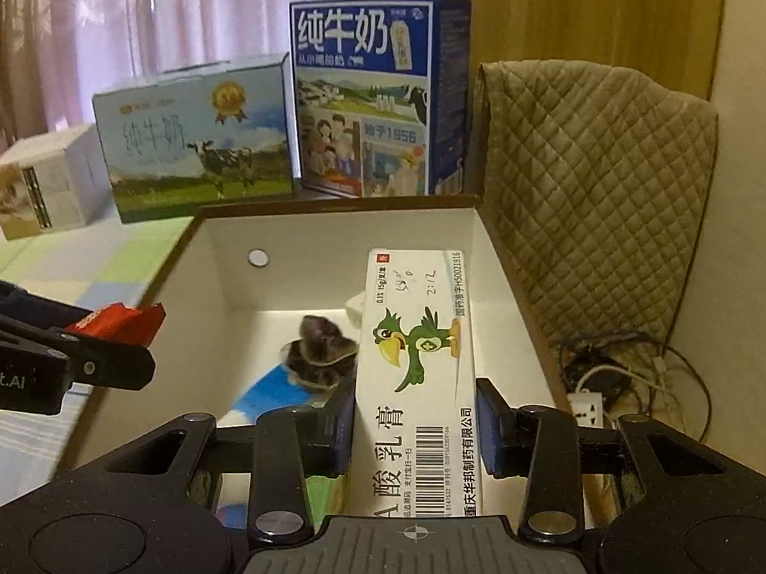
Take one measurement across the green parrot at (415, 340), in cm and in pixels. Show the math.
Physical size ≈ 2.7 cm
Edges: (382, 354), (459, 323)
Apparent size = √((459 − 382)² + (354 − 323)²) = 83 px
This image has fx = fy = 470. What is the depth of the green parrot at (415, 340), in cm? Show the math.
Depth = focal length × physical size / apparent size = 470 × 2.7 / 83 = 15.3 cm
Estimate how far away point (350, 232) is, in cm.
40.0
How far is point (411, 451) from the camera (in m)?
0.120
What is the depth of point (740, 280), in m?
0.614
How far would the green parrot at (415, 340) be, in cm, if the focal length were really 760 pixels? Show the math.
Depth = focal length × physical size / apparent size = 760 × 2.7 / 83 = 24.7 cm
